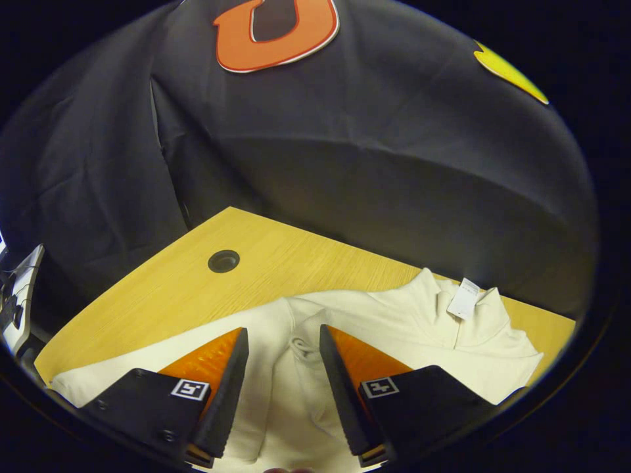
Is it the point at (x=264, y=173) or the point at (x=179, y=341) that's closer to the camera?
point at (x=179, y=341)

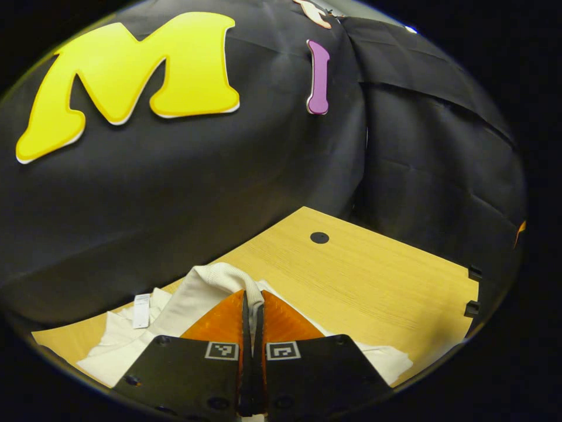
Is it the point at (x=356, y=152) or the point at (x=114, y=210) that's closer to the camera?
point at (x=114, y=210)

